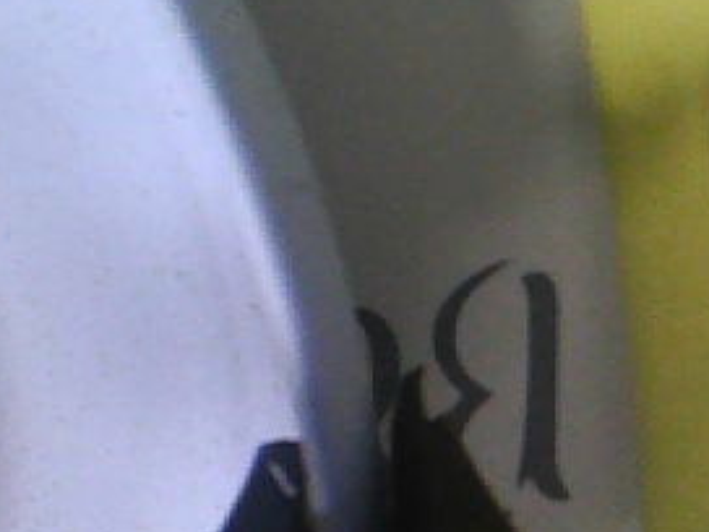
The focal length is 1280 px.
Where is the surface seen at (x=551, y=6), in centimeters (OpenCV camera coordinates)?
(2.2, -2.9, 14.1)

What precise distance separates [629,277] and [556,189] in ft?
0.04

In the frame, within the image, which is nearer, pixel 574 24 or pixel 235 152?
pixel 235 152

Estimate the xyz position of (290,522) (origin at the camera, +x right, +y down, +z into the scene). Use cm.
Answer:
(-0.5, 1.9, 9.7)

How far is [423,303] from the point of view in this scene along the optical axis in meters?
0.15

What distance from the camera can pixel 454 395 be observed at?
0.15 m

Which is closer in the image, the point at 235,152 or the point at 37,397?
the point at 235,152

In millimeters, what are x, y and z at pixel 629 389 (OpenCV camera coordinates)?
(30, 13, 142)

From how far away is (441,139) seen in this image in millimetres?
151

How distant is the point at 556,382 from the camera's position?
0.15 meters

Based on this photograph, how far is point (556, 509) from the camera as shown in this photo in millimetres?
151

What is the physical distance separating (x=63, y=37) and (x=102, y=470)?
0.167 ft

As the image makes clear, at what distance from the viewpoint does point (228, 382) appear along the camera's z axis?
0.454ft

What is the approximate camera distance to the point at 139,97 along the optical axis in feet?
0.44

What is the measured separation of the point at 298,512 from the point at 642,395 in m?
0.05

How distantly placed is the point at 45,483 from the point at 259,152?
6.2 cm

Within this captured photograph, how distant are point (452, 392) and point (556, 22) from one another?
1.80 inches

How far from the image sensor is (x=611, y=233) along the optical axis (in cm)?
14.1

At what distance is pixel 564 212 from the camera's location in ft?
0.47
